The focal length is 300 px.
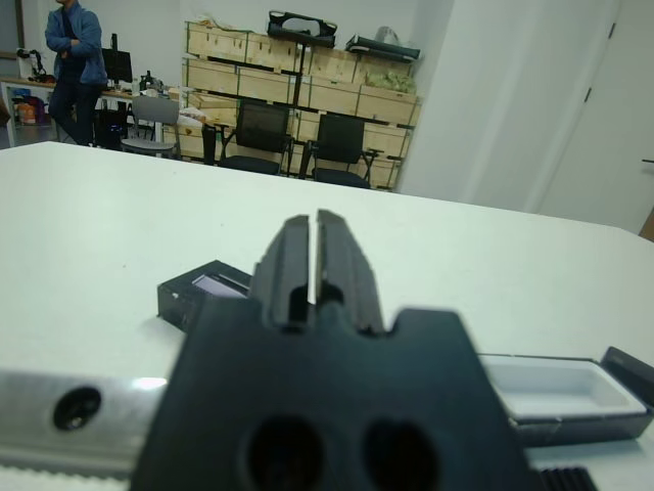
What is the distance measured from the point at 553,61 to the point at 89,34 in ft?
11.65

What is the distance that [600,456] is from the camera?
161mm

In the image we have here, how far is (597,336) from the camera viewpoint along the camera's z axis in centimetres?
28.2

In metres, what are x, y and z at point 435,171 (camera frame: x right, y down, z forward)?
(1.111, -0.685, 2.703)

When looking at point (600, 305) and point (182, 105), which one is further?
point (182, 105)

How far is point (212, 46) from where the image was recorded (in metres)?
2.53

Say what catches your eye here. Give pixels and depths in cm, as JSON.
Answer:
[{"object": "wooden crates", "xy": [286, 82], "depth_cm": 260.1}]

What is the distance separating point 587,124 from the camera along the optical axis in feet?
7.88

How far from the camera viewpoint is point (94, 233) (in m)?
0.30

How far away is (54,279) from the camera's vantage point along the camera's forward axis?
0.23m

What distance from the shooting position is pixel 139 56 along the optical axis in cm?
314.8

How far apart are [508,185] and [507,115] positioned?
1.995 feet

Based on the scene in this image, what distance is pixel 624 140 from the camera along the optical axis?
213.0 centimetres

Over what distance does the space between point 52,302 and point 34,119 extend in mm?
4322

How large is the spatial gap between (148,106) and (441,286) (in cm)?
267.0

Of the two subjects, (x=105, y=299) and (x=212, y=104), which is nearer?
(x=105, y=299)

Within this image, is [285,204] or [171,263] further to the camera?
[285,204]

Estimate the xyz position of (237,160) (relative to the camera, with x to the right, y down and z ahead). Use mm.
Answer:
(-580, -683, 2348)
